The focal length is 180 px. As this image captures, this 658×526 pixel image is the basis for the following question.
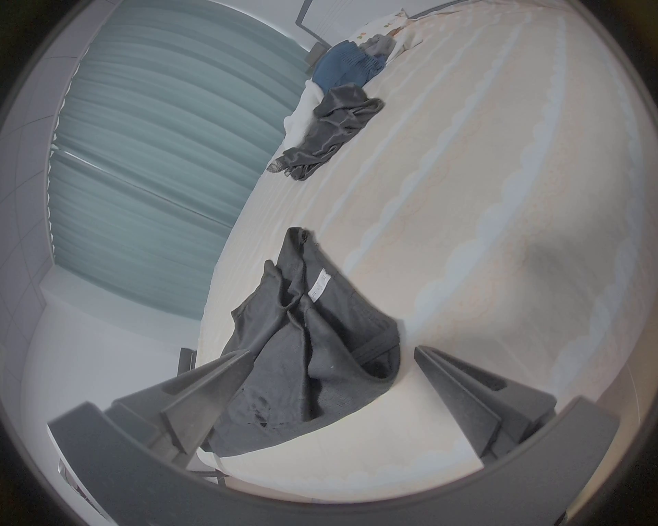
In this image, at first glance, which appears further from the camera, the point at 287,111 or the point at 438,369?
the point at 287,111

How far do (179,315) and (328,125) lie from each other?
9.447 ft

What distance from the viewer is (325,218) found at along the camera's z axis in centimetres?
22.1

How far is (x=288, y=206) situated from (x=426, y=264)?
30.9 centimetres

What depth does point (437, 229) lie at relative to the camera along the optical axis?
10.5 centimetres

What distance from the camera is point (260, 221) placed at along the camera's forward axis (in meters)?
0.506

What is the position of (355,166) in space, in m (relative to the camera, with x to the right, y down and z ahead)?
(0.034, -0.124, 0.209)

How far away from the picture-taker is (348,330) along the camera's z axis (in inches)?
4.98

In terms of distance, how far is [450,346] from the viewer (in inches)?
3.02

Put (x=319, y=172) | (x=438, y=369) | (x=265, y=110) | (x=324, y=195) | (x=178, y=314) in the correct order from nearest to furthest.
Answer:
(x=438, y=369) < (x=324, y=195) < (x=319, y=172) < (x=265, y=110) < (x=178, y=314)

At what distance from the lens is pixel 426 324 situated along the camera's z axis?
9.1 cm

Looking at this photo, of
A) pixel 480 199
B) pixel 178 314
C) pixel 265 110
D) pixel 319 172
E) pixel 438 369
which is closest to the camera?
pixel 438 369

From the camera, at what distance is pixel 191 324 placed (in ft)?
6.694

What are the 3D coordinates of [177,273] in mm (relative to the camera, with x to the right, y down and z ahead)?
(-1731, 114, 1655)

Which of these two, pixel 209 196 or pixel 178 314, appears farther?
pixel 178 314

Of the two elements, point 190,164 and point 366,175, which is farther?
point 190,164

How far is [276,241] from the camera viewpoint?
327mm

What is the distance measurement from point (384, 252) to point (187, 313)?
112.32 inches

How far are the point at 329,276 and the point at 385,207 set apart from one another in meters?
0.082

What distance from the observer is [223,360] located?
7.0cm

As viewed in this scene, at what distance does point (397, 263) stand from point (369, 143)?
6.91 inches

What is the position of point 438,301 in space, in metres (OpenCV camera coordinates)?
(0.063, 0.022, 0.090)

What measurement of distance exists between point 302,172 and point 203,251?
1.826m
